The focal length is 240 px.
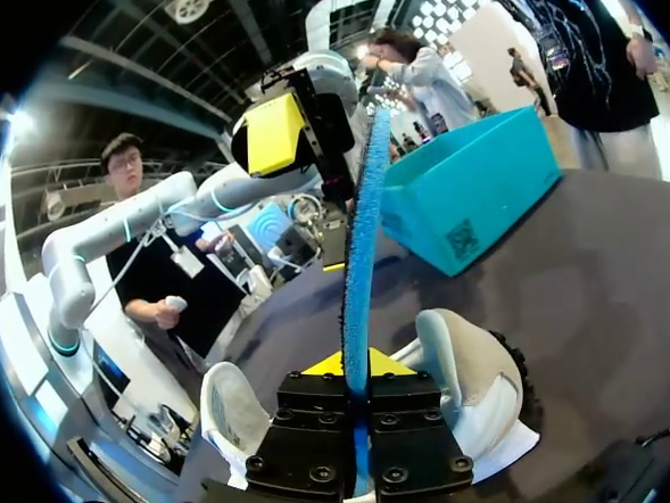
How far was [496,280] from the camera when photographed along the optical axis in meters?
0.233

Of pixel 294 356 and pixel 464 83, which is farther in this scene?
pixel 464 83

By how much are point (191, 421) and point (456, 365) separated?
333.7 cm

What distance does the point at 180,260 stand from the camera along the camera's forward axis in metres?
0.769

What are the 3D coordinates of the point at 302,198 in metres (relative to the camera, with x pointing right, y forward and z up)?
(-0.498, 3.496, 0.786)

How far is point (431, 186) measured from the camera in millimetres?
260

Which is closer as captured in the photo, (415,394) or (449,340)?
(415,394)

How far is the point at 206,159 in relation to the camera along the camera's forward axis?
625.2cm

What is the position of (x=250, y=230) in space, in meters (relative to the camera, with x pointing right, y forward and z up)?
(-1.202, 3.265, 0.304)

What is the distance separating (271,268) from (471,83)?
666.9 cm

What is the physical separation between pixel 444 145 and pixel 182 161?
758.4 cm

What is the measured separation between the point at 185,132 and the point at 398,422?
7.109 metres

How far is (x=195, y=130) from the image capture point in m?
4.872

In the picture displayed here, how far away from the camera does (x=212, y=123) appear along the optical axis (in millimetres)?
5361

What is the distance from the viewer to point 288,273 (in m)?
3.152

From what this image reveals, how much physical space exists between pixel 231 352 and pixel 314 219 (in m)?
2.940

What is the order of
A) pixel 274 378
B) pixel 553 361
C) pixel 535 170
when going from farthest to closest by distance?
pixel 274 378 > pixel 535 170 > pixel 553 361

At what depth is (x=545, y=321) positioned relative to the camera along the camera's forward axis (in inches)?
5.68

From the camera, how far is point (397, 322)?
302mm

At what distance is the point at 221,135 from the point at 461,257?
7.305 metres

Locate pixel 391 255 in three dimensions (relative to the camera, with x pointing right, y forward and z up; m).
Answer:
(0.120, 0.498, -0.008)

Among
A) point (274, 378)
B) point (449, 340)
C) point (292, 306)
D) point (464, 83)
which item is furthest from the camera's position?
point (464, 83)
